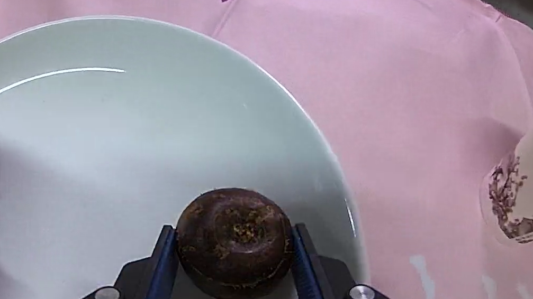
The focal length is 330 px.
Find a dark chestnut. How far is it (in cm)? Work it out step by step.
Position in the image: (235, 244)
Edges: (178, 248), (291, 242)
Size in the image = √((291 − 178)² + (248 − 242)²) = 113 px
True size ≈ 3.9 cm
Distance = focal length × true size / size in the image = 330 × 3.9 / 113 = 11.4 cm
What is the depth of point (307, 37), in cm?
19.4
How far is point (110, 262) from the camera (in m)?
0.122
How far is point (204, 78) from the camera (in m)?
0.152
